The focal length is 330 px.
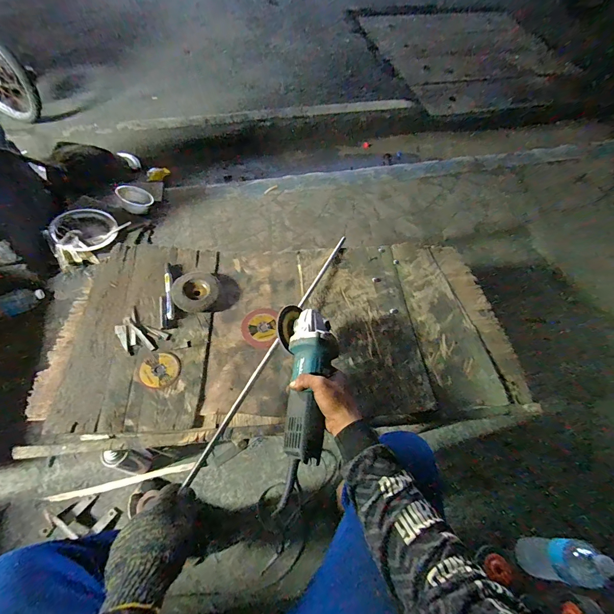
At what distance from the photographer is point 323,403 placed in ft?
1.63

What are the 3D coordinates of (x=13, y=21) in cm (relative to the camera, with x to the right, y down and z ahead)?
(-132.4, -128.5, 149.1)

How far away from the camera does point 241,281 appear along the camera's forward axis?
0.78 m

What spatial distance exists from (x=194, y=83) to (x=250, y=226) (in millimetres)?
1192

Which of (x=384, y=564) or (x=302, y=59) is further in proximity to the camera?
(x=302, y=59)

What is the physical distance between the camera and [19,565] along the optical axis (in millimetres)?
446

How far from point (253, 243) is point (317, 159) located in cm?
95.8

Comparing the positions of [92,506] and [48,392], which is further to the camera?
[92,506]

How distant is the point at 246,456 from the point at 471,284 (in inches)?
29.64

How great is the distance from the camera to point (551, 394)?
0.64 meters

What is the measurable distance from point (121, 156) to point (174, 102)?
0.57m

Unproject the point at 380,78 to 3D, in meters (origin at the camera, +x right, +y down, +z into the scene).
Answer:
(0.471, -1.462, 2.118)

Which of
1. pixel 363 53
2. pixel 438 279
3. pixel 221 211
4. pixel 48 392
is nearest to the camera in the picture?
pixel 48 392

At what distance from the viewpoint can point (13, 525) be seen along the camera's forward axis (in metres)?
0.81

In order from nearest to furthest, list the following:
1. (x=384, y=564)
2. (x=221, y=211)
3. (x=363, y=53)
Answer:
(x=384, y=564)
(x=221, y=211)
(x=363, y=53)

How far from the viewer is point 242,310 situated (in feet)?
2.42

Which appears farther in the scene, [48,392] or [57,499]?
[57,499]

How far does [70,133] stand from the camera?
5.949ft

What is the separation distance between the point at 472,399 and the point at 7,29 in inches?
92.95

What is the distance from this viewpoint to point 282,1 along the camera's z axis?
2.06 metres

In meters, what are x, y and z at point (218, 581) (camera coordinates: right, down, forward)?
(-0.209, 0.644, 0.777)

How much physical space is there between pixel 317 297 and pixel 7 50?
6.472 ft

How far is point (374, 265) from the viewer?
81.2 centimetres
